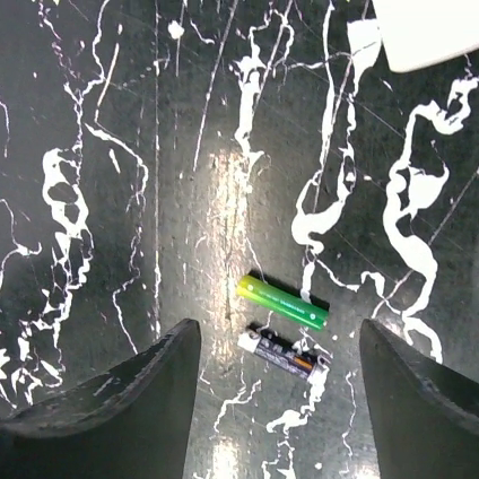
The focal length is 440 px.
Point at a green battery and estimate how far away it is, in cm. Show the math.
Pixel: (268, 296)
Edges: (238, 282), (323, 322)
Span in pixels = sqrt((323 - 238)**2 + (322 - 282)**2) = 94 px
Real span ~ 4.2 cm
Depth = focal length * real span / span in pixels = 440 * 4.2 / 94 = 19.7 cm
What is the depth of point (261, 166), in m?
0.195
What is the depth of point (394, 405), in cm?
10.3
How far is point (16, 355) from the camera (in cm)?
25.9
